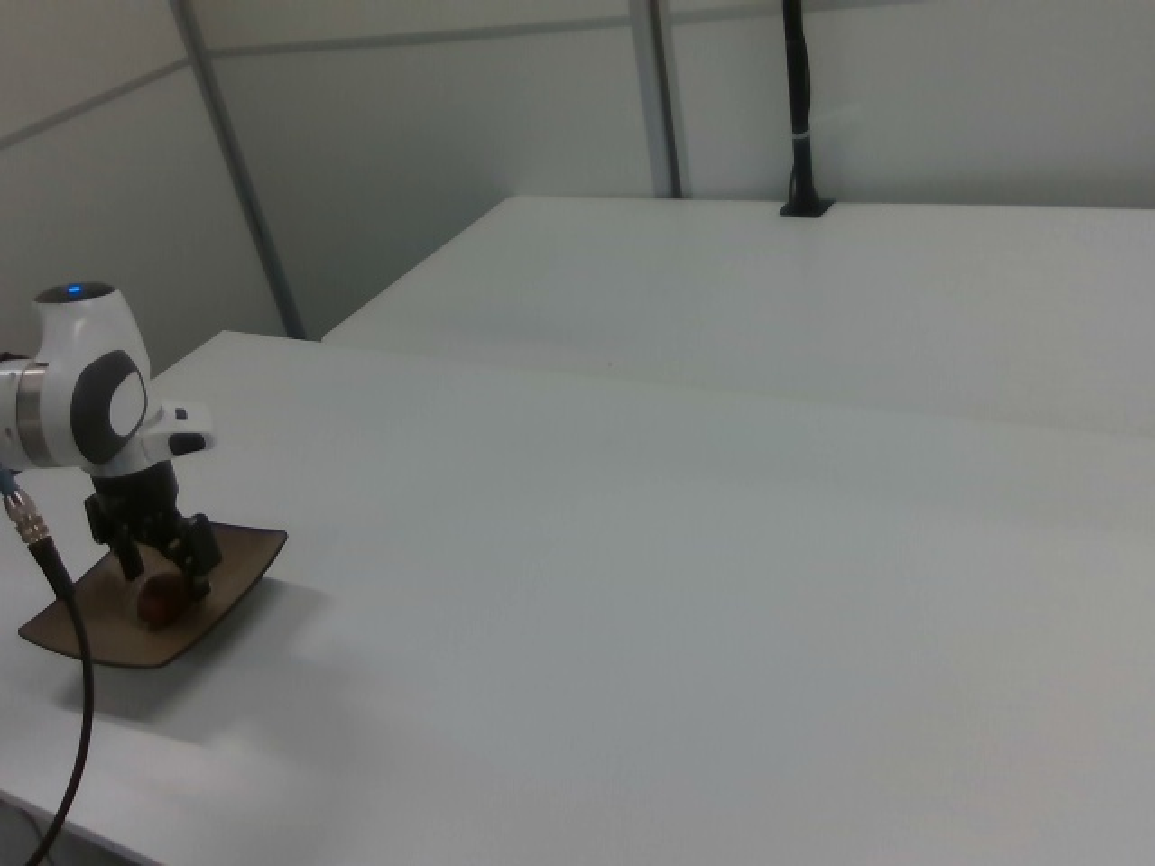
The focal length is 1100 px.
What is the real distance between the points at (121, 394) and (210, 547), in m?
0.225
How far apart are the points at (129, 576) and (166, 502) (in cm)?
13.9
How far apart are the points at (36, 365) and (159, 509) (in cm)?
21.3
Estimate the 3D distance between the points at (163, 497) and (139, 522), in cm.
5.0
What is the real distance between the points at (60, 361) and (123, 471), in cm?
15.2
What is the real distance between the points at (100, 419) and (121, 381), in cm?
4.2
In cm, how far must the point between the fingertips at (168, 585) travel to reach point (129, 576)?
4.6
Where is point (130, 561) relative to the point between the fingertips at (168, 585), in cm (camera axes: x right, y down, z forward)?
-4.2, -2.5, 0.3
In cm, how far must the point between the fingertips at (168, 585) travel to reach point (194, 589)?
5.3
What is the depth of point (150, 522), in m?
1.111
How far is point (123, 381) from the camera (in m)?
0.956
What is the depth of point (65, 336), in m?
0.950
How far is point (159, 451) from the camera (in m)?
1.059
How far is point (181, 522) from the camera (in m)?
1.103
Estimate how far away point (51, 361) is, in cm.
93.4
